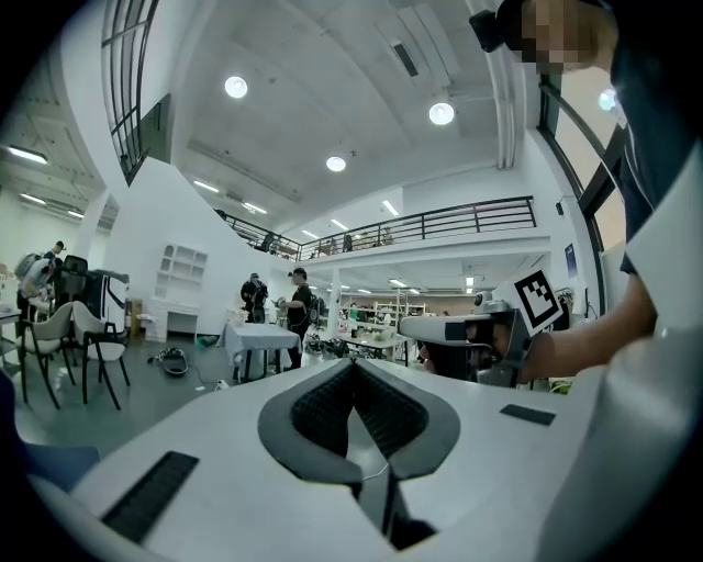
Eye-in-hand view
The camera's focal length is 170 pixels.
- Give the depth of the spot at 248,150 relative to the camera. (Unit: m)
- ~5.4 meters
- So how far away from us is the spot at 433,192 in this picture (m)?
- ~5.2 meters
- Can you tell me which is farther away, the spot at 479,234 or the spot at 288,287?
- the spot at 288,287
